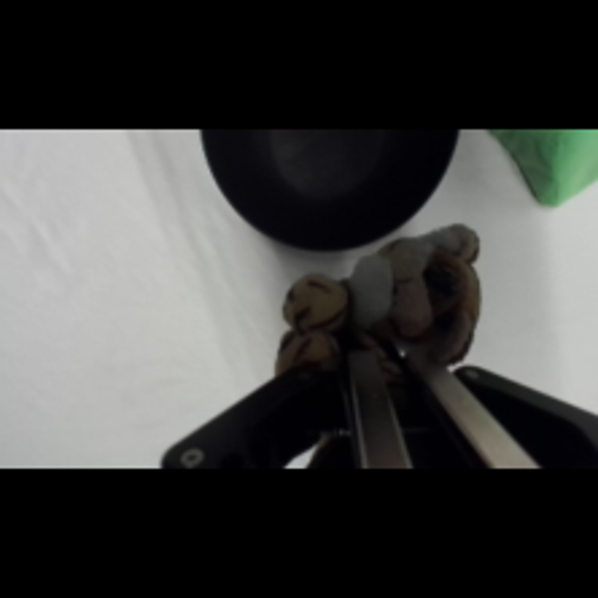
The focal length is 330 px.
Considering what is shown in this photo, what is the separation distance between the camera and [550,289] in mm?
298

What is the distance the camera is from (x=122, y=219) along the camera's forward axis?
12.03 inches

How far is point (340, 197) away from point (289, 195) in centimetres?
4.5

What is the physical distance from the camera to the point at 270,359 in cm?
32.9

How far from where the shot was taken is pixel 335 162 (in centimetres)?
28.1

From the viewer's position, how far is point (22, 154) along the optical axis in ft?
0.974

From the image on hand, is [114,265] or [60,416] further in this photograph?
[60,416]

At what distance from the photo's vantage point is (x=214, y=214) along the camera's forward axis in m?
0.300

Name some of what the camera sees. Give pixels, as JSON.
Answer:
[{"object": "lumpy brown-and-tan tiger", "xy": [389, 305]}]

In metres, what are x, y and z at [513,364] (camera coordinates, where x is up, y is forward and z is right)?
(-0.065, 0.316, 0.209)

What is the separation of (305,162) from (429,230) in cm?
12.5

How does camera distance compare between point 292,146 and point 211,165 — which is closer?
point 211,165

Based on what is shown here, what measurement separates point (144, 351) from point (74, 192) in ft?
0.536

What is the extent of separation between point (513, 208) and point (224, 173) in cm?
24.5

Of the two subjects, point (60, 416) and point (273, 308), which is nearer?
point (273, 308)

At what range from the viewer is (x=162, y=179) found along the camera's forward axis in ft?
0.969

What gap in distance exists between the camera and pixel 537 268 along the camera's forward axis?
29.4 centimetres

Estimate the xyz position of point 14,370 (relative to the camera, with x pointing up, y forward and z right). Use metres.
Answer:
(-0.077, 0.348, -0.303)
